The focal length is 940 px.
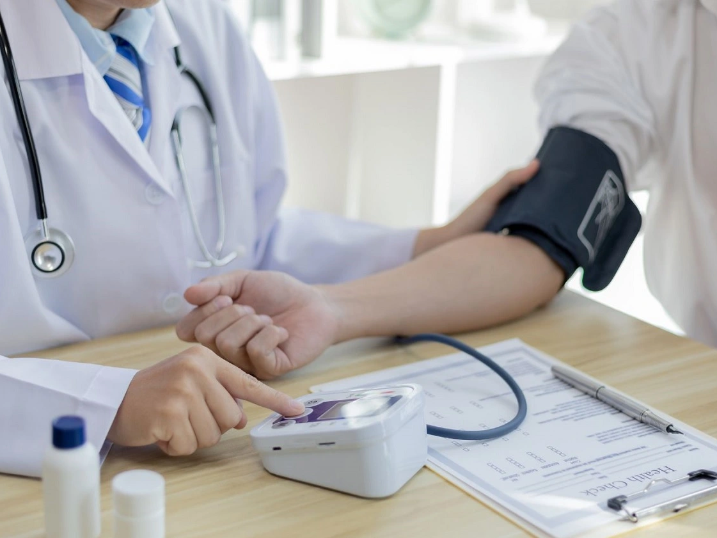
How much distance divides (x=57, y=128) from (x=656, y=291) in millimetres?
1004

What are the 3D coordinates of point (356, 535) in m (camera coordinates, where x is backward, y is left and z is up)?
(-0.79, 0.00, -0.23)

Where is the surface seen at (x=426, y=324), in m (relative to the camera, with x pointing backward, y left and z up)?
(-1.23, -0.09, -0.07)

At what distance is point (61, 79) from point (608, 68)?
2.68 ft

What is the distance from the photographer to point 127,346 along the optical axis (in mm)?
1171

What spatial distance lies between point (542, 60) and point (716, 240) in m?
1.24

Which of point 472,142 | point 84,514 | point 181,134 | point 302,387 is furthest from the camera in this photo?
point 472,142

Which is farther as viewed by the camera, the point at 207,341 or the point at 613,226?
the point at 613,226

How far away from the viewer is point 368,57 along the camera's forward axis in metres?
2.31

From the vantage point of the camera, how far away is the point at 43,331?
1.12 meters

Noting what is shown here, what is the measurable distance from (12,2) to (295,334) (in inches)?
20.0

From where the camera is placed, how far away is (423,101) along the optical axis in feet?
7.70

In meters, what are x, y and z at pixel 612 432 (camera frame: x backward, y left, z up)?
(-0.98, -0.26, -0.17)

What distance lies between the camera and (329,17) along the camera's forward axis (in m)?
2.25

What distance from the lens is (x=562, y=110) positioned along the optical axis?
1.44m

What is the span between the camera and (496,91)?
8.38 feet

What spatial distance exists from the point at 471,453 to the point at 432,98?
1.54 meters

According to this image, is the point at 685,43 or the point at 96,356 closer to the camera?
the point at 96,356

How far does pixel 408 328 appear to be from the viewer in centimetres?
122

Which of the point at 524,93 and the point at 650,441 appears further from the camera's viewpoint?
the point at 524,93

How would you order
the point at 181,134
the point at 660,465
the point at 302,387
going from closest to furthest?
the point at 660,465 → the point at 302,387 → the point at 181,134

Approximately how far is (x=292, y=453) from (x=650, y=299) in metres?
1.93

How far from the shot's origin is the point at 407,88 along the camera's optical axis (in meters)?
2.34
